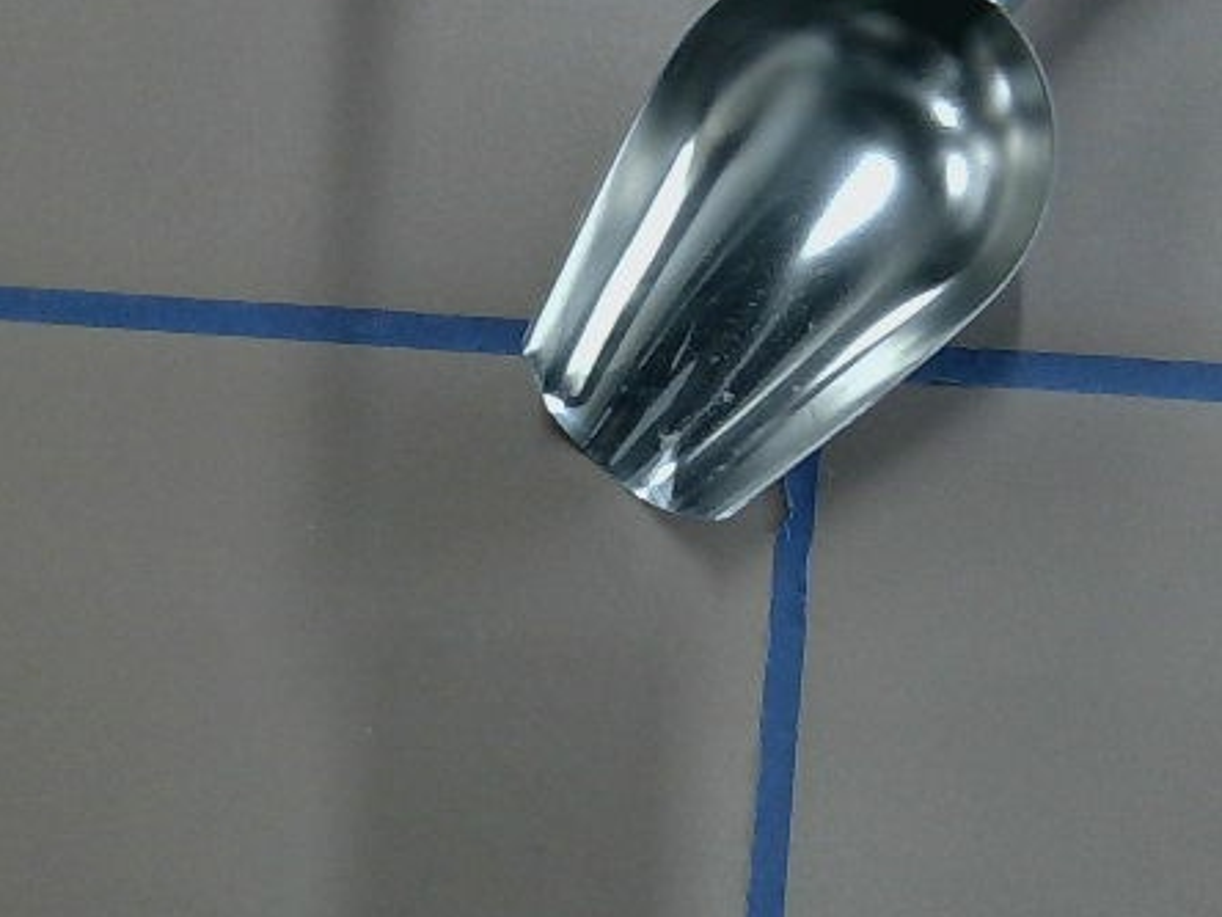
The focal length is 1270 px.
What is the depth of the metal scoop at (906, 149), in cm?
29.8
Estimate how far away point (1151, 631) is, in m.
0.327
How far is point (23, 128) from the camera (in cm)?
36.3
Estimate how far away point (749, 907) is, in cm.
33.8
